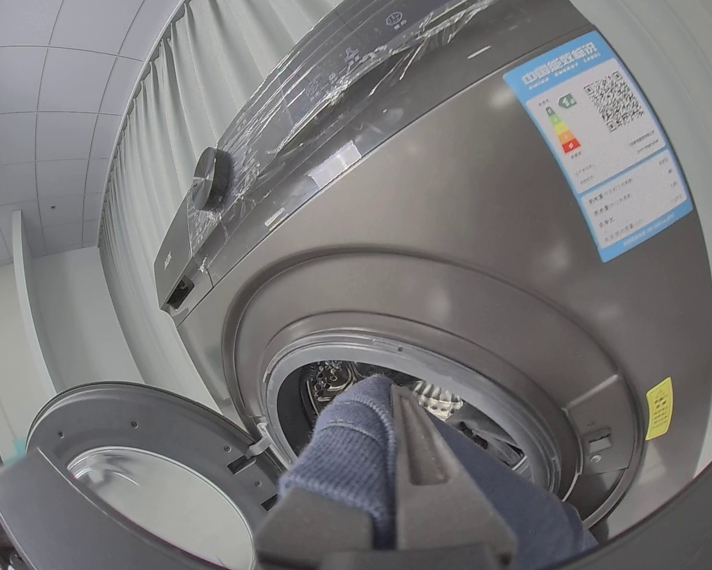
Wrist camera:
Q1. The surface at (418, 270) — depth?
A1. Roughly 153 millimetres

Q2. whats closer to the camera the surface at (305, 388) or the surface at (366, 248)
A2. The surface at (366, 248)

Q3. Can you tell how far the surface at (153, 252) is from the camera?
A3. Roughly 1539 millimetres

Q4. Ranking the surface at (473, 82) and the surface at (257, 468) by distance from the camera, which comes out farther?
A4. The surface at (257, 468)

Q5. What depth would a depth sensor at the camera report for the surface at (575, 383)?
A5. Roughly 123 millimetres

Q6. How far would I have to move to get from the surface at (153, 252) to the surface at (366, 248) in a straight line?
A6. Roughly 2034 millimetres

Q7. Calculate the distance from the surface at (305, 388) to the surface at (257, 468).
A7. Roughly 136 millimetres

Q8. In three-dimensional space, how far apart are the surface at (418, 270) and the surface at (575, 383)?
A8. Roughly 131 millimetres

